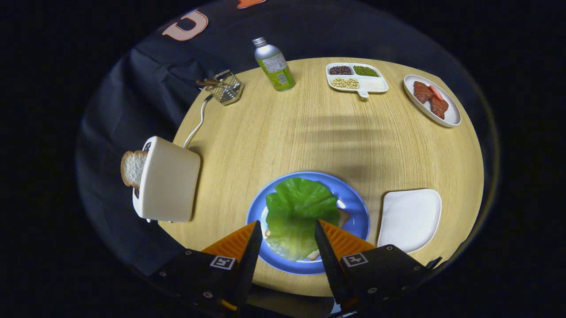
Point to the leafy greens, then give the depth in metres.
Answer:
[296, 212], 0.225 metres

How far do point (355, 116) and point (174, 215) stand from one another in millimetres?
502

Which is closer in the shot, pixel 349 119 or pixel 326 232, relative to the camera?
pixel 326 232

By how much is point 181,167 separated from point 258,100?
301mm

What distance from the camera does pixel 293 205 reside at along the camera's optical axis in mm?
232

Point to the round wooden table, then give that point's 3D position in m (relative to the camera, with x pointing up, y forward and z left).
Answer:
(310, 132), at (0.076, 0.290, -0.048)

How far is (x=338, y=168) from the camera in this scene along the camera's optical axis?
0.249m

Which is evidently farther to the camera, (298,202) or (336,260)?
(298,202)

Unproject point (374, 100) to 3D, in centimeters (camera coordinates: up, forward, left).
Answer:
(17.2, 26.1, -20.3)

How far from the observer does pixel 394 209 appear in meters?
0.182

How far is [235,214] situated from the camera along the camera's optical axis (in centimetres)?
28.5

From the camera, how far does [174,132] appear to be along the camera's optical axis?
76.9cm

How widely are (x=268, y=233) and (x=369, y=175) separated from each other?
0.213 meters

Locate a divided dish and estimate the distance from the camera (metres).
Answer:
(357,78), 0.278 metres

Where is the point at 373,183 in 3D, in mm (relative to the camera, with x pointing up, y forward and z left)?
(-37, 218, -150)

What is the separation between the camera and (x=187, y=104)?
0.779 metres

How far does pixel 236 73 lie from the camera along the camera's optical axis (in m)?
0.649

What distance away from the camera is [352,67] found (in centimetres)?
30.1

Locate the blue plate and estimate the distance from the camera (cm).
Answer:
(353, 207), 19.9 cm

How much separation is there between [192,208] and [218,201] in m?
0.101

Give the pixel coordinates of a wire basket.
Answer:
[225,87]

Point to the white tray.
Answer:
(408, 218)

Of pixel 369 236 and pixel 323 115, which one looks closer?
pixel 369 236
